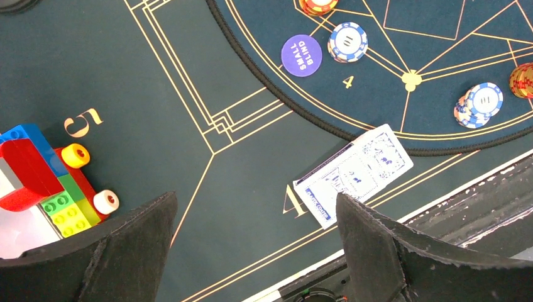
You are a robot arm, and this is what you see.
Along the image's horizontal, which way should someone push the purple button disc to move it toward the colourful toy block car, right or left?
left
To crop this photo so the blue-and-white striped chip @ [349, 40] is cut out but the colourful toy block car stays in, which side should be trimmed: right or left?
right
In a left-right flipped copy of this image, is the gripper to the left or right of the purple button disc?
right
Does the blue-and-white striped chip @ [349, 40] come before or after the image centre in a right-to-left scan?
before
